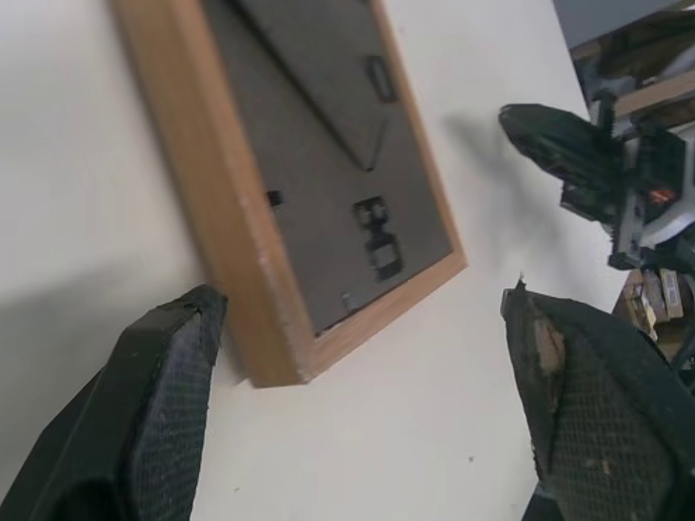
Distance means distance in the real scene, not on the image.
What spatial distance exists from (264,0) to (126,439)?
13.5 centimetres

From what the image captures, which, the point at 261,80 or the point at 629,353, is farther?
the point at 261,80

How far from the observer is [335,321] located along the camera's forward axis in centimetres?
15.5

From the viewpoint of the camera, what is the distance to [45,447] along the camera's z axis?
6.4 cm

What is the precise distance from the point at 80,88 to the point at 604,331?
0.12 m

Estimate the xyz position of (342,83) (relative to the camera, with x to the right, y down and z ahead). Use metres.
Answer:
(-0.002, -0.060, 0.186)

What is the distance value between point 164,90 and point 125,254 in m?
0.04

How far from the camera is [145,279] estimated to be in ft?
0.43

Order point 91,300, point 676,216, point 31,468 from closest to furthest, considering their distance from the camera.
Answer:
point 31,468, point 91,300, point 676,216

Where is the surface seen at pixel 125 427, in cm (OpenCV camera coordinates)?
(-2.6, 1.9, 6.2)

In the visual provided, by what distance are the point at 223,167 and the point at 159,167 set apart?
2.1cm

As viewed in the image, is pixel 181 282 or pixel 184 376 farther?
pixel 181 282

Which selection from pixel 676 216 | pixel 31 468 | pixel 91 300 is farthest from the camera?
pixel 676 216

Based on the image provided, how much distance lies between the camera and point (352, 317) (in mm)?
162

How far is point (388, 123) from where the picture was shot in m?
0.21

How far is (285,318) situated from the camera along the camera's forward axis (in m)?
0.14

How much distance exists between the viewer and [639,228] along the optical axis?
0.31 meters

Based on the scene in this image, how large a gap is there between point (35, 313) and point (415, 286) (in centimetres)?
12.5

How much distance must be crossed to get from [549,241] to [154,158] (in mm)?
329

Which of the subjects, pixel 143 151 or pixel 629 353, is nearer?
pixel 629 353

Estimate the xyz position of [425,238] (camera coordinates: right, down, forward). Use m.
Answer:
(0.029, -0.008, 0.213)

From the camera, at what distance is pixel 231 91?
0.14 m

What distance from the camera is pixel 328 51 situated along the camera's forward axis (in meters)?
0.18
